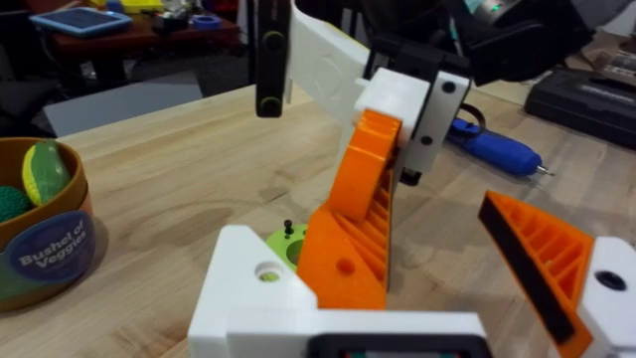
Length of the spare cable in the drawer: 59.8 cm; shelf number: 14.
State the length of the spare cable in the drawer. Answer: The spare cable in the drawer is 59.8 cm long.
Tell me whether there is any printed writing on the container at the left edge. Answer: Yes, the container has words printed on its label.
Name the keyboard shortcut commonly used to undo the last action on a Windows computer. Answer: Ctrl+Z
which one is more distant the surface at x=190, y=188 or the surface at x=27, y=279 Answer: The surface at x=190, y=188 is further away.
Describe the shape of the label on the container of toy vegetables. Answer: The label is oval.
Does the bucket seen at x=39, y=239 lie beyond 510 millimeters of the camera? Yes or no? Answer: No
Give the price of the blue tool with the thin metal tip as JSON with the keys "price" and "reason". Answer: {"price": null, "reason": "The photo can't show what the tool cost."}
